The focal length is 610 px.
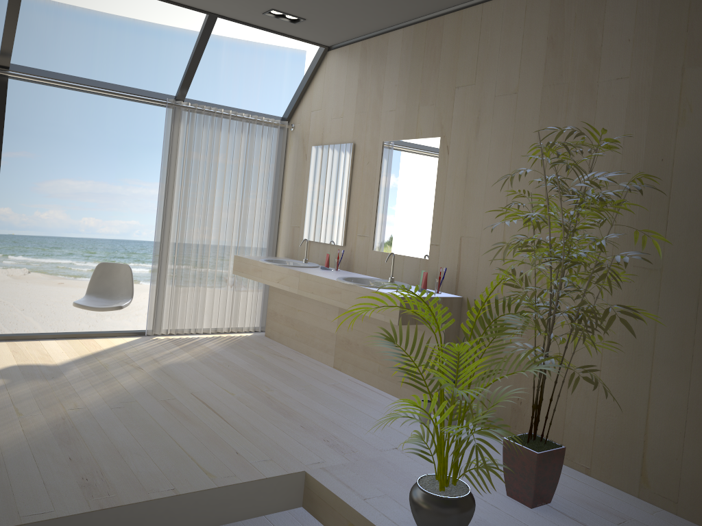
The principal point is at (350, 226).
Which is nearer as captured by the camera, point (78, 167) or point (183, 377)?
point (183, 377)

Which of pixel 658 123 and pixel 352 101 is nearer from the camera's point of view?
pixel 658 123

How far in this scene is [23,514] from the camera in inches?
89.3

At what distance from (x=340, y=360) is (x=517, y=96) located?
2.43 m

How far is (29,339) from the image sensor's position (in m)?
4.86

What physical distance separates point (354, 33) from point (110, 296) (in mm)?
2933

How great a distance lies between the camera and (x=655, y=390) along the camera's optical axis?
2.91m

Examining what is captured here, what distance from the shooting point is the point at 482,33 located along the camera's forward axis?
3998 mm

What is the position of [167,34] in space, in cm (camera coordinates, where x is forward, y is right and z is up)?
(1502, -454, 476)

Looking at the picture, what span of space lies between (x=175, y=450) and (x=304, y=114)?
3.60m

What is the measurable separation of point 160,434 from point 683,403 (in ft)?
8.42

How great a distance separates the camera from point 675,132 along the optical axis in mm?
2920

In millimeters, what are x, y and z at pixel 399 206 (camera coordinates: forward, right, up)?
(4577, 365, 152)

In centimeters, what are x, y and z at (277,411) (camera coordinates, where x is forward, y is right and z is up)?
(371, -45, -113)

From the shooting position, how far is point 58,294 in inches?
564

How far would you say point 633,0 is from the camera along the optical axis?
3.15 m

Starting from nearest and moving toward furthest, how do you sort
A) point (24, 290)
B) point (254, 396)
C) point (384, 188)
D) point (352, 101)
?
1. point (254, 396)
2. point (384, 188)
3. point (352, 101)
4. point (24, 290)

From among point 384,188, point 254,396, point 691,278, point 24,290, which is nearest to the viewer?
point 691,278

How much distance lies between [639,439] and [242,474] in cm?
192

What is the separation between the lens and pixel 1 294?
45.1 ft

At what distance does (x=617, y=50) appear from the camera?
3.20 meters

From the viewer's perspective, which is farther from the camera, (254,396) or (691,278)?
(254,396)

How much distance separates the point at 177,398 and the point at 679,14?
11.4ft
